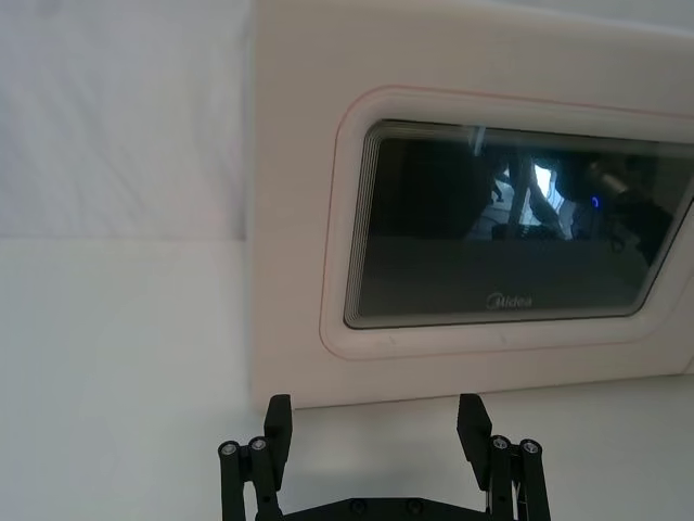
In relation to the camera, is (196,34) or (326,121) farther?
(196,34)

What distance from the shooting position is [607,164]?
0.25 metres

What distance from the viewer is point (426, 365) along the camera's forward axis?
0.28m

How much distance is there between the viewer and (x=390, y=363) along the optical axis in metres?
0.28

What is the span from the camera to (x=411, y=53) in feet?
0.62

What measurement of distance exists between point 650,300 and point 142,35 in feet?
1.65

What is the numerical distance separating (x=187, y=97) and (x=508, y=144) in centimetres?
36.3

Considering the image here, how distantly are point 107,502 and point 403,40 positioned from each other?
0.27 m

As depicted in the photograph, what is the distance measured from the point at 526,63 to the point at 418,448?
0.23 metres

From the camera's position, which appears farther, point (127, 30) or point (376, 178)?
point (127, 30)

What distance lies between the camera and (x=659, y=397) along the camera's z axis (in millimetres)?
335

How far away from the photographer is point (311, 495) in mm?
234

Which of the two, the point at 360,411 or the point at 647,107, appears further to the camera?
the point at 360,411

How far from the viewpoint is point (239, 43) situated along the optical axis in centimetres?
44.0

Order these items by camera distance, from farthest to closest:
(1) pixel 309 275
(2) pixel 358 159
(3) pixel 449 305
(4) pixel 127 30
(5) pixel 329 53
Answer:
(4) pixel 127 30, (3) pixel 449 305, (1) pixel 309 275, (2) pixel 358 159, (5) pixel 329 53

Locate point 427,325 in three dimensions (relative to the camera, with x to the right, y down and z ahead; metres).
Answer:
(0.049, 0.041, 0.276)

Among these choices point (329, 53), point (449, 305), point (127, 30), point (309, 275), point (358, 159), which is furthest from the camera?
point (127, 30)

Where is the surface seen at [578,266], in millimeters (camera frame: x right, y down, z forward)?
(151, 4, 283)

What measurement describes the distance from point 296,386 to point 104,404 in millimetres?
130

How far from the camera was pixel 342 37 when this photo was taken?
0.18 meters

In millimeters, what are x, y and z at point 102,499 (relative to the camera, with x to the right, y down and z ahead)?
(-131, 126, 225)

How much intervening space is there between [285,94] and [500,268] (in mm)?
166

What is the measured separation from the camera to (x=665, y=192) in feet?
0.88
